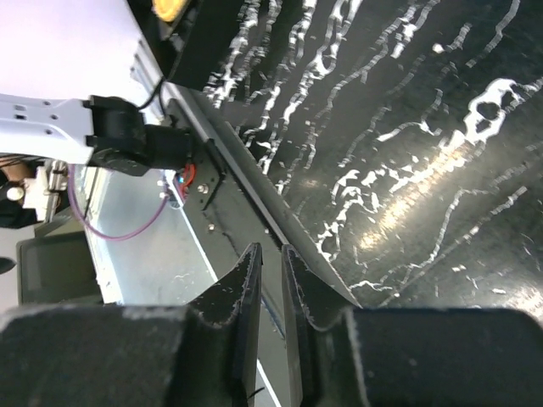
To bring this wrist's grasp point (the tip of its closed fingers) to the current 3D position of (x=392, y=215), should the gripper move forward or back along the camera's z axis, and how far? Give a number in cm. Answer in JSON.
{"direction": "forward", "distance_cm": 12.6}

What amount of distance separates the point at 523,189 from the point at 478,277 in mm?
66

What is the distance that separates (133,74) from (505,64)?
2.170 ft

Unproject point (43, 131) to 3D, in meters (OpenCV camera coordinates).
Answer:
(-0.244, -0.080, 0.346)

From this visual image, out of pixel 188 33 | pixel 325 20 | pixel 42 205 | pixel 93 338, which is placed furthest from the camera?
pixel 42 205

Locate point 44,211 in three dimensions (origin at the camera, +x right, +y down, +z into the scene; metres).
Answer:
(-0.891, 0.017, 1.272)

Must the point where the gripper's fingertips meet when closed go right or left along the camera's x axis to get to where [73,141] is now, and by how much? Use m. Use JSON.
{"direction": "left", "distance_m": 0.221}

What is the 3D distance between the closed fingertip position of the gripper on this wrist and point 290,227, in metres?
0.214

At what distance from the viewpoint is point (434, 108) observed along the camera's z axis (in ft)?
0.817

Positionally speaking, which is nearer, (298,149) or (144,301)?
(298,149)

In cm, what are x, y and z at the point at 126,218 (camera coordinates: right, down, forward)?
(-31.6, 2.4, 70.6)

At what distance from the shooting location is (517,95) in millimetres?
212

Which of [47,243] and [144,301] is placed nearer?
[144,301]

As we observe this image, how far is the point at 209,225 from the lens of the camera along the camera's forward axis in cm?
46.5

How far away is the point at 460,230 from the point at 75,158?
402 millimetres

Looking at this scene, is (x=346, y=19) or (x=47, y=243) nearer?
(x=346, y=19)

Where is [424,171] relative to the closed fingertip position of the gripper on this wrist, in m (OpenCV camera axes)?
(0.117, -0.047, 0.106)

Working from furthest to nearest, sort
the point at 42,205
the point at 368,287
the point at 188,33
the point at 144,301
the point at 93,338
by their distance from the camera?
the point at 42,205
the point at 144,301
the point at 188,33
the point at 368,287
the point at 93,338

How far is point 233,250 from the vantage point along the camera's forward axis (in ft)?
1.395

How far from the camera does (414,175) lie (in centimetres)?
26.1

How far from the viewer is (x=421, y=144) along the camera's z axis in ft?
0.842

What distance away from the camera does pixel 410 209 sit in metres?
0.264

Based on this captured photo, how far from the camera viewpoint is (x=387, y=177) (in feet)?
0.911

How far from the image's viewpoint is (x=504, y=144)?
0.217m

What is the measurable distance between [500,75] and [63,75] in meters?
0.714

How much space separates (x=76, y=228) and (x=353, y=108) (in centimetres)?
154.2

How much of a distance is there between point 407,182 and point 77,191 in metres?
1.032
